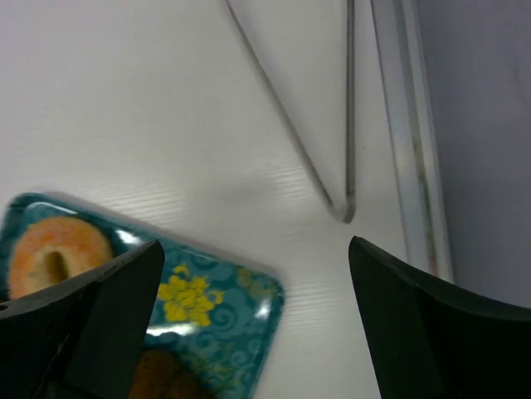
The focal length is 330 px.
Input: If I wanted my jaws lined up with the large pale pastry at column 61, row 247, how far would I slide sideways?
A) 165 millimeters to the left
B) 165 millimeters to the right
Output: A)
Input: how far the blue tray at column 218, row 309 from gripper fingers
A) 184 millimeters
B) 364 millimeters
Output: A)
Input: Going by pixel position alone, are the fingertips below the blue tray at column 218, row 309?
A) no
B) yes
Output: A)
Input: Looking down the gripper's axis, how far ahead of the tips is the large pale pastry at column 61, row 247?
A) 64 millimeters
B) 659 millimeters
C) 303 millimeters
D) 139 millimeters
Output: A)
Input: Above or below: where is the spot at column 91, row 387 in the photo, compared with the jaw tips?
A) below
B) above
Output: A)
